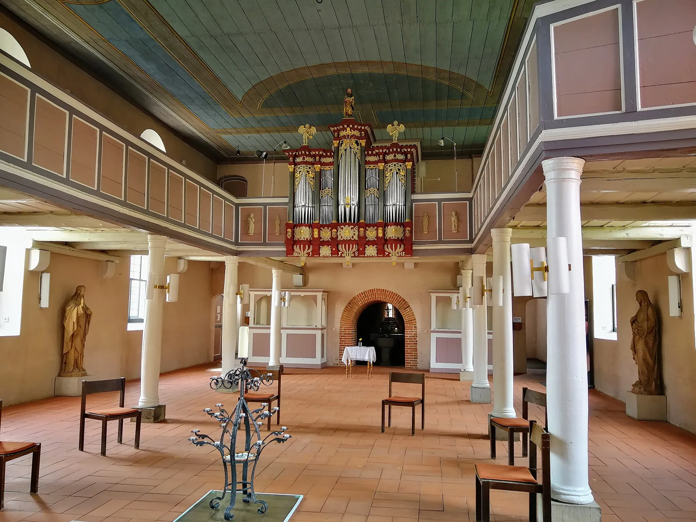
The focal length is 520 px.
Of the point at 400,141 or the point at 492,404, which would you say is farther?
the point at 400,141

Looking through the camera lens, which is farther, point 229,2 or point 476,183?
point 476,183

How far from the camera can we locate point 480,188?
8.66 meters

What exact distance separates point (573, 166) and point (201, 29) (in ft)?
18.6

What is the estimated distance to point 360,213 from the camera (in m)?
10.6

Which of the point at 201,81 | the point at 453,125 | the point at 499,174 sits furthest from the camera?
the point at 453,125

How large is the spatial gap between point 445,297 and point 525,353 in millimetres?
2858

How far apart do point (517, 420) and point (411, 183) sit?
19.0 ft

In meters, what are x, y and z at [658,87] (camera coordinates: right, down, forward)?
(2.24, -1.25, 3.73)

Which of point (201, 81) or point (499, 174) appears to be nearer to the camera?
point (499, 174)

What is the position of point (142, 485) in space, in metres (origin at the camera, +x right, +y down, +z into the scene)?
(-2.08, 2.28, 5.25)

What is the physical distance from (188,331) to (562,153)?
14.1 meters

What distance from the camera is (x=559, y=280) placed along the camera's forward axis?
12.7 ft

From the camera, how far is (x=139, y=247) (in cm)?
1062

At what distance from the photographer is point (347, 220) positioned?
10.6m

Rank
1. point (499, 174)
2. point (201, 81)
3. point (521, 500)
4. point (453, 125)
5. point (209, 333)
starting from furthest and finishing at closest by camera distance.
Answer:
point (209, 333) > point (453, 125) > point (201, 81) > point (499, 174) > point (521, 500)

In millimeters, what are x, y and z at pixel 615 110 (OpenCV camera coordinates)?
(1984, -1113, 3828)

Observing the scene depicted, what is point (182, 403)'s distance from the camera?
395 inches

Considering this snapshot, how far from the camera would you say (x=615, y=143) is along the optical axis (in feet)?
12.6

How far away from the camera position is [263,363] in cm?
1647

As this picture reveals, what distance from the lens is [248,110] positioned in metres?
10.4

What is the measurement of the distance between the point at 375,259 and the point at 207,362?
856cm

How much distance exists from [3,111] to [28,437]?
463 centimetres
